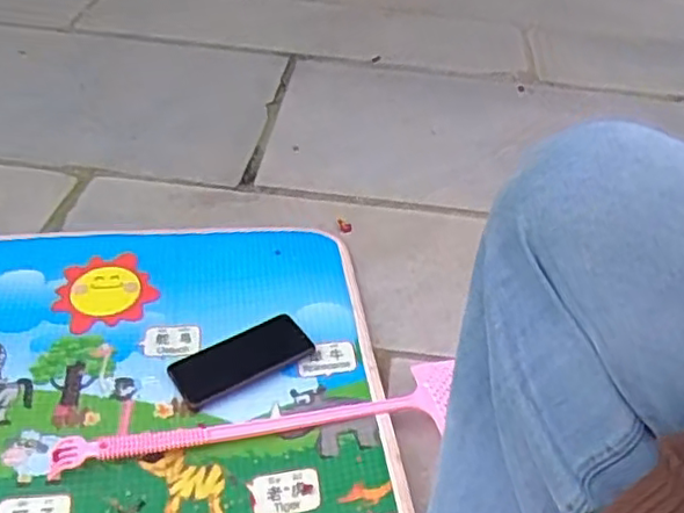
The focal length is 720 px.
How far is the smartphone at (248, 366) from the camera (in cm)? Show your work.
Edges: (177, 390), (303, 330)
True size across the line of sight: about 16.8 cm
Size in the image = sqrt((303 - 177)^2 + (390 - 330)^2) = 140 px
Depth = focal length * true size / size in the image = 720 * 16.8 / 140 = 86.4 cm
